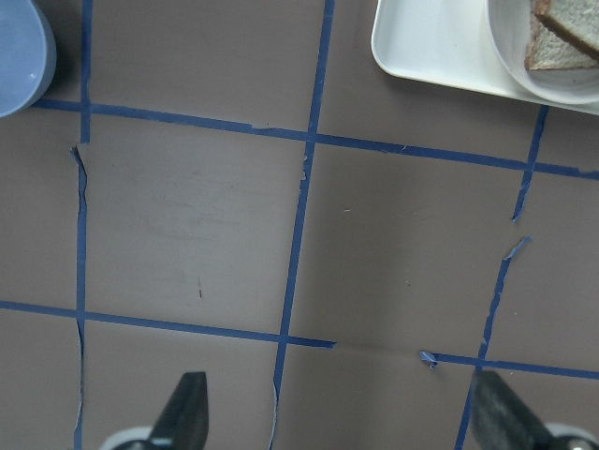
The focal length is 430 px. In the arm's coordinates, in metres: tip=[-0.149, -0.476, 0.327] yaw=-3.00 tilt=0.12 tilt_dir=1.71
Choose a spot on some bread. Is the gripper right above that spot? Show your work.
Bread: pixel (573, 19)
Where the gripper would land: (313, 212)
Error right in the image ~ 0.239 m
Error up in the image ~ 0.189 m
Image right, in the arm's axes = (cos(yaw), sin(yaw)) = (cos(-3.00), sin(-3.00)) = (-0.990, -0.141)
Image up, in the arm's axes = (-sin(yaw), cos(yaw)) = (0.141, -0.990)
Move = error right * image right + error up * image up = 0.239 * (-0.990, -0.141) + 0.189 * (0.141, -0.990) = (-0.210, -0.221) m
New position = tip + move = (-0.149, -0.476) + (-0.210, -0.221) = (-0.359, -0.697) m
Distance to move = sqrt((-0.210)**2 + (-0.221)**2) = 0.305 m
Lined up (within 0.02 m)? 0.305 >= 0.02, so no
